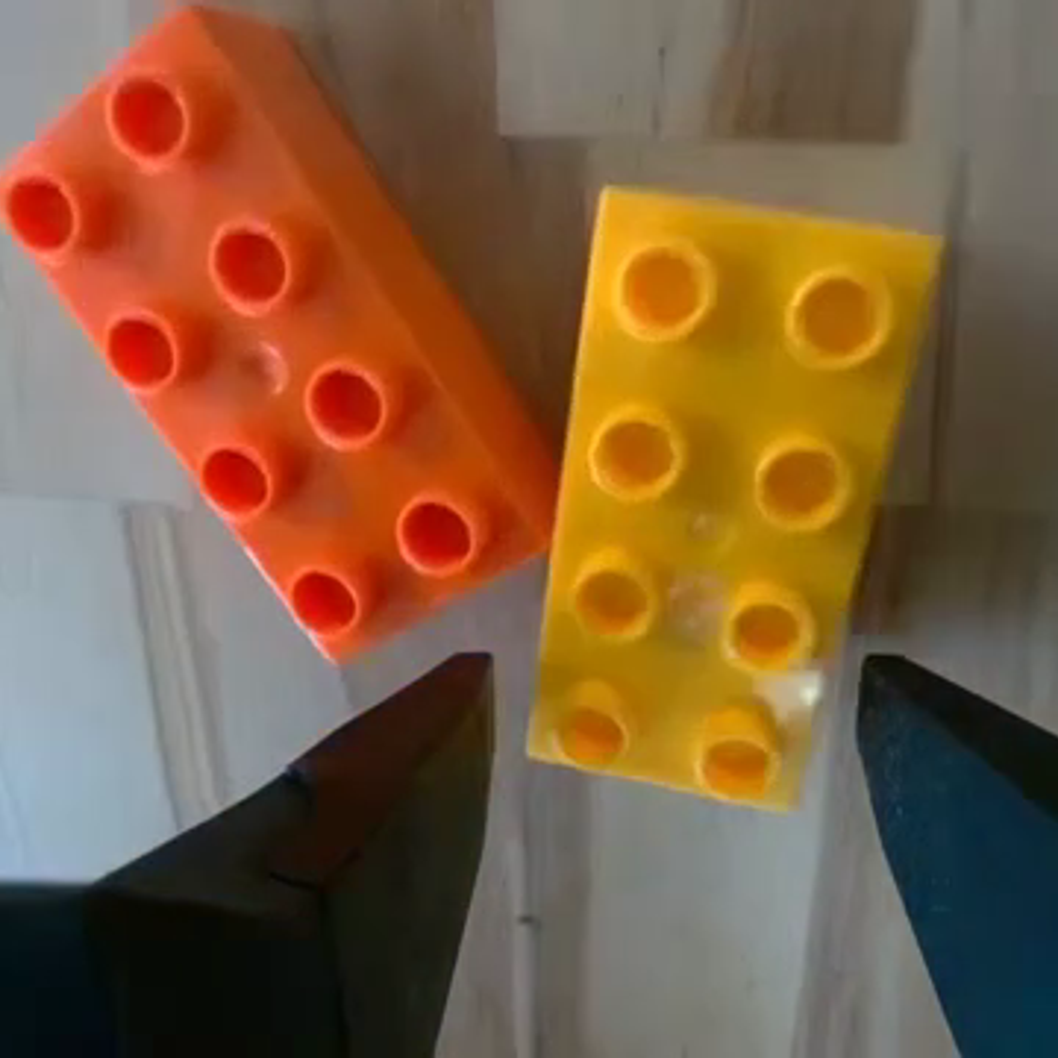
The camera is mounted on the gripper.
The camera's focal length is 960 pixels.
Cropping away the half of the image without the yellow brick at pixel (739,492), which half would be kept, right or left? right
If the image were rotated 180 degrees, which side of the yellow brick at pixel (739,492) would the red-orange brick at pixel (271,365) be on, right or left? right
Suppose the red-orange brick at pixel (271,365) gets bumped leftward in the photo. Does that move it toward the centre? no
